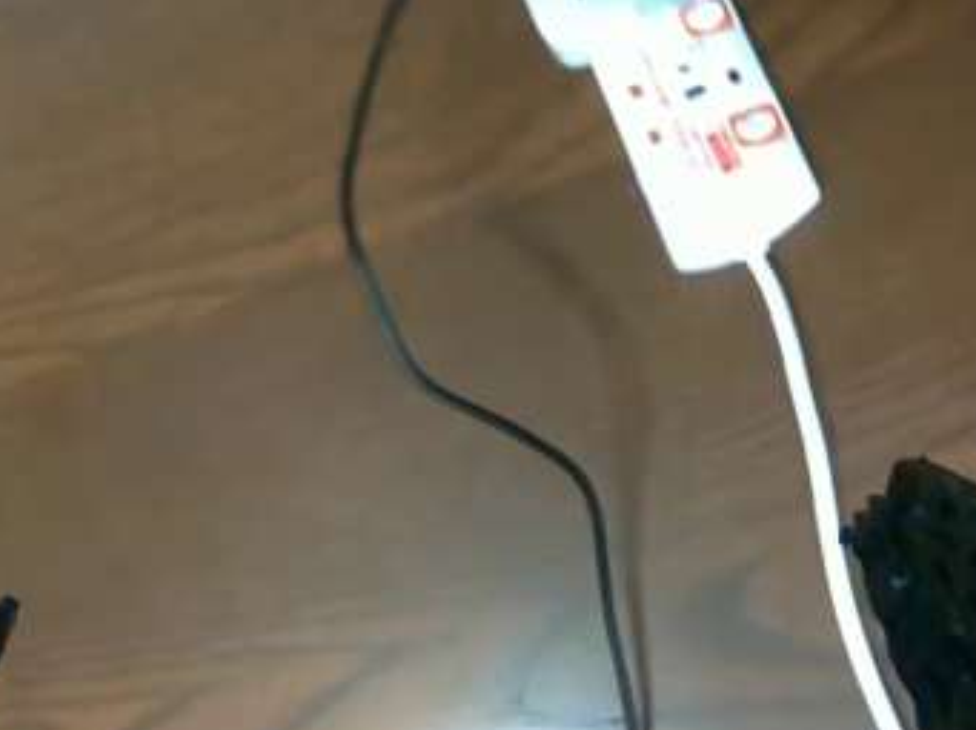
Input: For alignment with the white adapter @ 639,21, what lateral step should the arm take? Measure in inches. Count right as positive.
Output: 4.2
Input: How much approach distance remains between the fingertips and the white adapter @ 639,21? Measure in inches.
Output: 12.3
